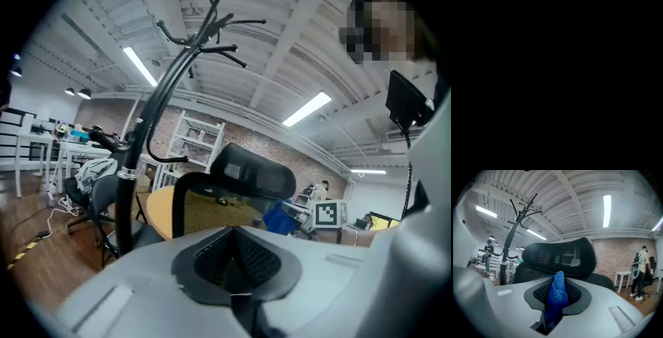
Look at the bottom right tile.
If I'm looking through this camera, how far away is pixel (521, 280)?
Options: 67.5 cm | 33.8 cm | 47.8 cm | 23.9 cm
23.9 cm

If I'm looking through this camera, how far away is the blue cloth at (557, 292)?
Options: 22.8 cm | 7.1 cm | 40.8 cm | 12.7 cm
7.1 cm

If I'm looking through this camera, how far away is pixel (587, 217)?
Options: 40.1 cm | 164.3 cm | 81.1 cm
164.3 cm

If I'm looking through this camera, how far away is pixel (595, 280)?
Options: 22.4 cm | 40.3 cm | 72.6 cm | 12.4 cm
12.4 cm

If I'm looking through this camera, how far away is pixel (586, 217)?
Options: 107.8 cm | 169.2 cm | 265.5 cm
169.2 cm

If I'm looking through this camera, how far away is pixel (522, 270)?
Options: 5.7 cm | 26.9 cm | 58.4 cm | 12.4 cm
26.9 cm

